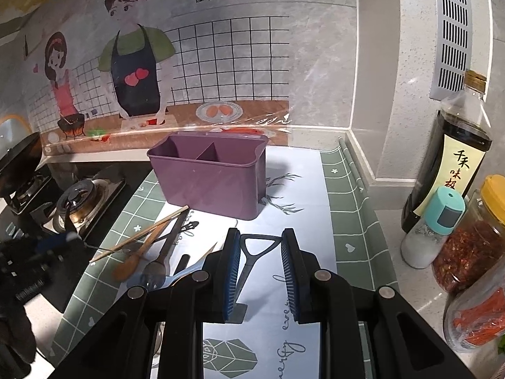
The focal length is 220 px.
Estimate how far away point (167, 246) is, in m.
0.300
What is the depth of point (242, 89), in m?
0.454
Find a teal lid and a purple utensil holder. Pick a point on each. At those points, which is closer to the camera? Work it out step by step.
Teal lid: at (445, 209), depth ≈ 17.9 cm
Purple utensil holder: at (213, 173), depth ≈ 29.2 cm
Comparison: 17.9 < 29.2
Closer: teal lid
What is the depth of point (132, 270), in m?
0.258
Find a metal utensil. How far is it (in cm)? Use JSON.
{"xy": [155, 272], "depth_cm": 25.5}
